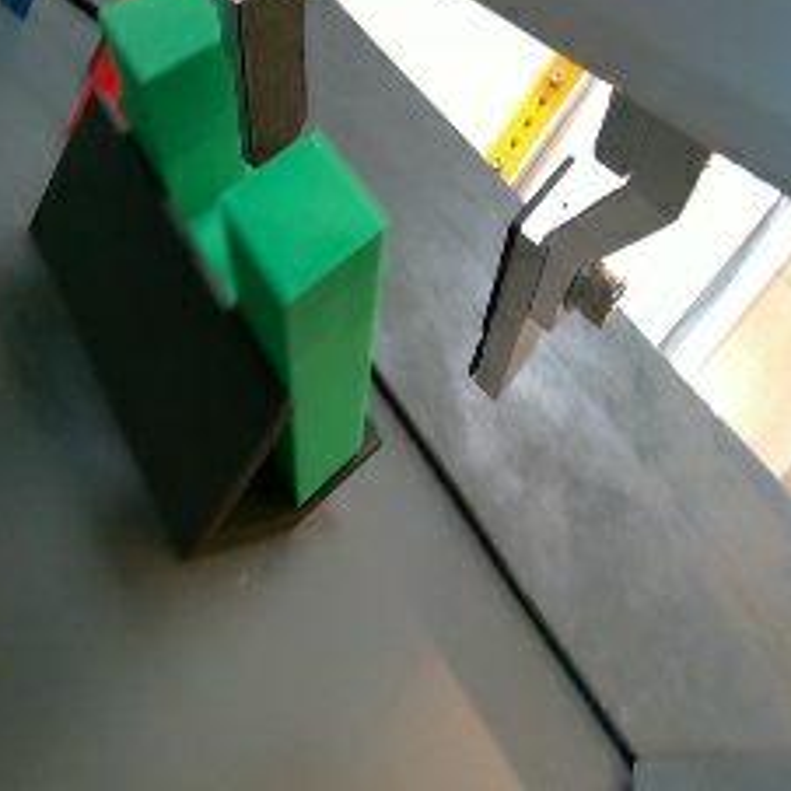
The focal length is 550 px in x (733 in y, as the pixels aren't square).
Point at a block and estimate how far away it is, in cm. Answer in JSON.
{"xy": [309, 236], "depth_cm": 13.0}
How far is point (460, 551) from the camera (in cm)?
31.3
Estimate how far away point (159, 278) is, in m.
0.170
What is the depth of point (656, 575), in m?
0.341
